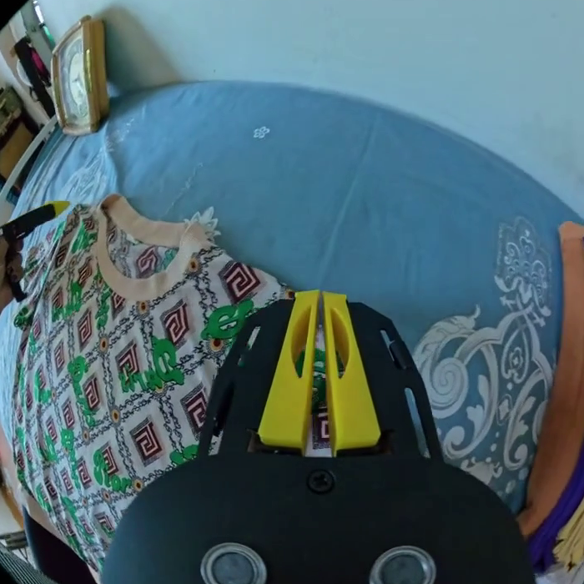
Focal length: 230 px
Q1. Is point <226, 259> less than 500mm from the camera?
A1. yes

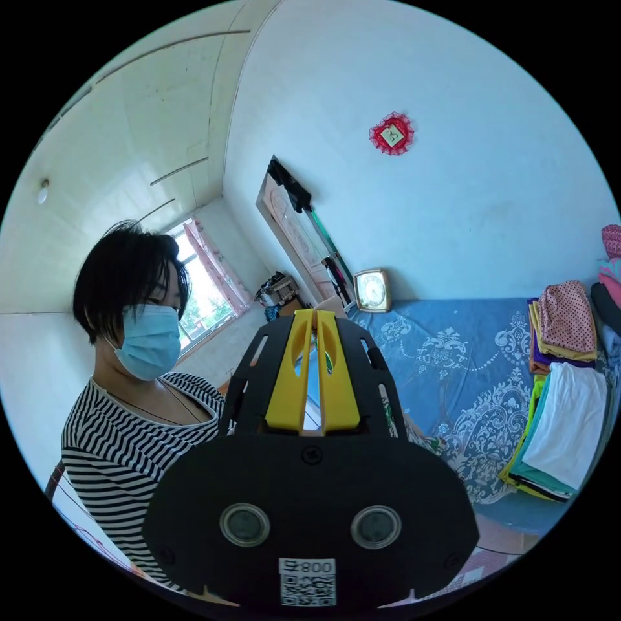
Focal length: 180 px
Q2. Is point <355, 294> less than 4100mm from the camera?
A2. yes

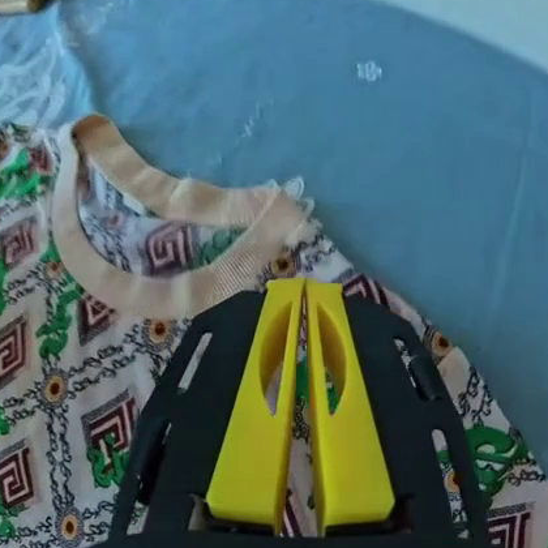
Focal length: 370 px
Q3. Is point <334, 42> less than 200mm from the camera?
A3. no

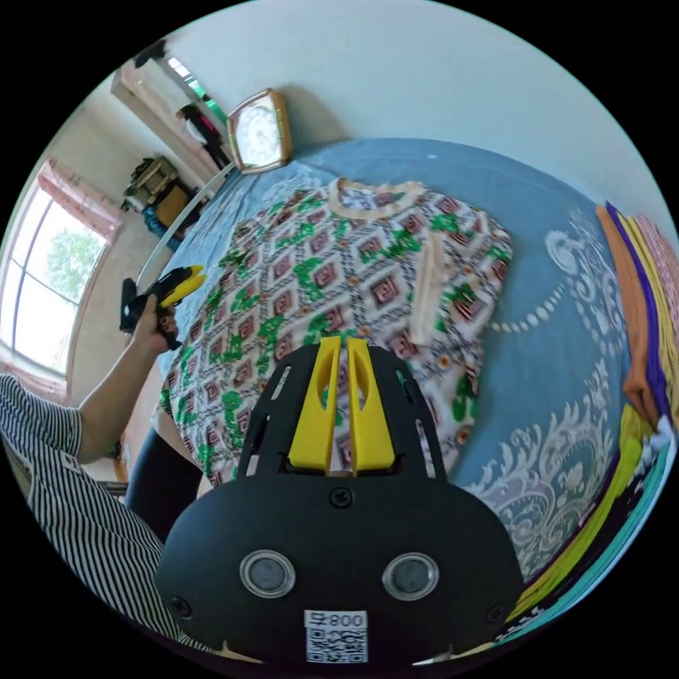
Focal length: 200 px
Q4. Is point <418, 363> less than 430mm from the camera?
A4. yes

